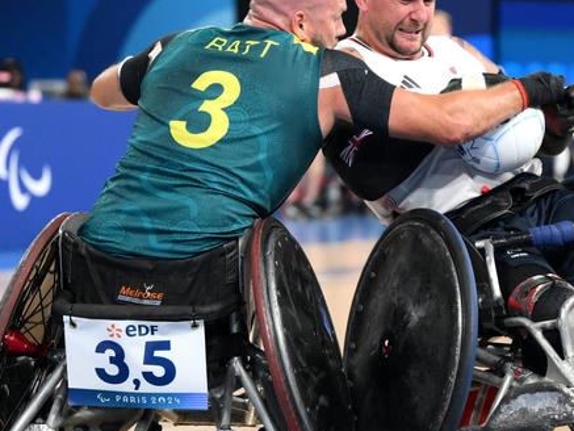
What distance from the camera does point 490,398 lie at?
14.3 feet

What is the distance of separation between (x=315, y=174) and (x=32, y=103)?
4.50m

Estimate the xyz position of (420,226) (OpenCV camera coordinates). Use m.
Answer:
(0.35, 0.03, 4.34)

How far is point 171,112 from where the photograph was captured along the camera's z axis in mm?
4440

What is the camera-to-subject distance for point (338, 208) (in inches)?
727

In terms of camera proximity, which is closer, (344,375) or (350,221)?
(344,375)

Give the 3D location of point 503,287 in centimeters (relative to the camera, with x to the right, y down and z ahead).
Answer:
(58, 19, 449)

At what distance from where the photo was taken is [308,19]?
4.56 metres

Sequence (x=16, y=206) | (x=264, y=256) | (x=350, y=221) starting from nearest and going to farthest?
1. (x=264, y=256)
2. (x=16, y=206)
3. (x=350, y=221)

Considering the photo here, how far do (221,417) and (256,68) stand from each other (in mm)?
909

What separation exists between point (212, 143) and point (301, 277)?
1.38 feet

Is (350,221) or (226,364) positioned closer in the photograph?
(226,364)

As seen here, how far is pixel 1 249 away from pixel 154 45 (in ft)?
28.7

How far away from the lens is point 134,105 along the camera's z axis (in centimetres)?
485

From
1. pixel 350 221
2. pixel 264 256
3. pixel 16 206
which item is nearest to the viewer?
pixel 264 256

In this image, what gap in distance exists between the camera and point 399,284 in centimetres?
439

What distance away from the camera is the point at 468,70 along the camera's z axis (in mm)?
4923

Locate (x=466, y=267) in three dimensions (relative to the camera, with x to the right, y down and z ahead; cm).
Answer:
(45, 13, 413)

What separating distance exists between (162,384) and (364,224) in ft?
40.7

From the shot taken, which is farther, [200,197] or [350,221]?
[350,221]

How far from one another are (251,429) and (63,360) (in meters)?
1.34

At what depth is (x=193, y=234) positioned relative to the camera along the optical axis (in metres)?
4.31

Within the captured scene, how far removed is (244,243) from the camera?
4.26 metres
